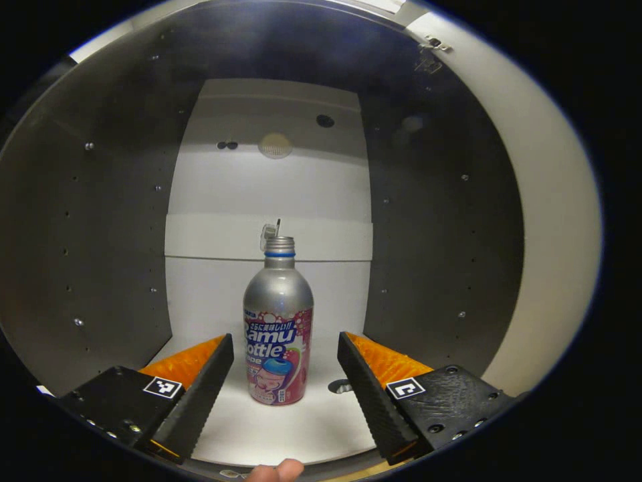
Do you have the bottle in sight? Yes or no? yes
